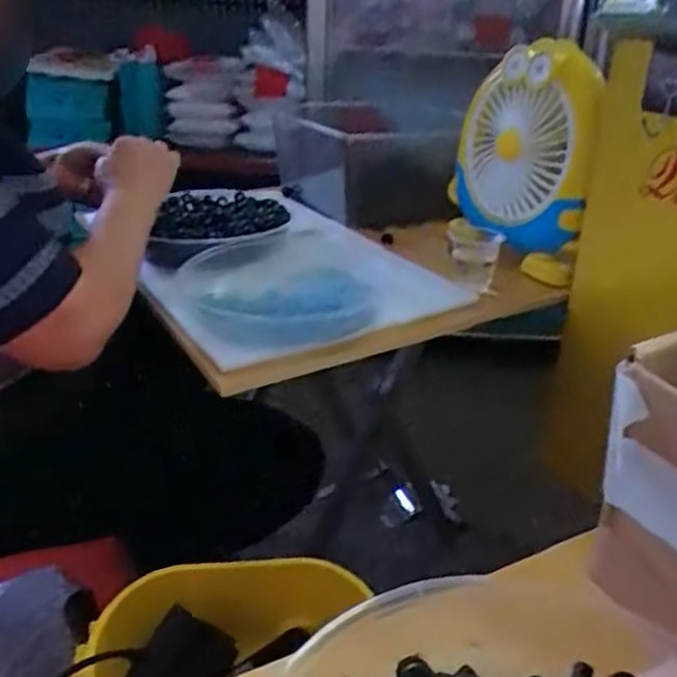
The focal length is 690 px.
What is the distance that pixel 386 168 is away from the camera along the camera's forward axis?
3.753 ft

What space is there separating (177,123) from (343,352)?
130.2cm

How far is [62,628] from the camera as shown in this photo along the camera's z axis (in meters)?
1.016

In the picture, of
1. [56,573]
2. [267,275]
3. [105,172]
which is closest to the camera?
[105,172]

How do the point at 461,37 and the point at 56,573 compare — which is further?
the point at 461,37

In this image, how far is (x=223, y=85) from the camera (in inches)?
70.44

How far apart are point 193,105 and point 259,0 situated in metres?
0.378

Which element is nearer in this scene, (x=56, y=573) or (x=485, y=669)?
(x=485, y=669)

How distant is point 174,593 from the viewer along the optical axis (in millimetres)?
615

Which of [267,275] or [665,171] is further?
[267,275]

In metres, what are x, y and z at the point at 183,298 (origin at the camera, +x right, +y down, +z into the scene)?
(-0.188, -0.048, 0.835)

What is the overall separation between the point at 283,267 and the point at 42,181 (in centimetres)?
33.2

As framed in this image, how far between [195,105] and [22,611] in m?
1.185

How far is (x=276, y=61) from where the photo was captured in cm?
189.4

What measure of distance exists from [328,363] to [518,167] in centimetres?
39.2

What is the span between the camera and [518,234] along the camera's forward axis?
868 millimetres

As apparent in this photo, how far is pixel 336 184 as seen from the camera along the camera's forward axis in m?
1.186

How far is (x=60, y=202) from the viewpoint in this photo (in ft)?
2.312

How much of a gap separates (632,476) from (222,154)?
1704 millimetres

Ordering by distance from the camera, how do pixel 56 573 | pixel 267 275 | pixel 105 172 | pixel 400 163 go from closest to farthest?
pixel 105 172 < pixel 267 275 < pixel 56 573 < pixel 400 163

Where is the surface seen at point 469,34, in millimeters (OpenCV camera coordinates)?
(310, -716, 1625)

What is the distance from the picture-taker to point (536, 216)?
86.8cm

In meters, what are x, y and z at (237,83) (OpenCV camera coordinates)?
(-0.266, -0.670, 1.811)
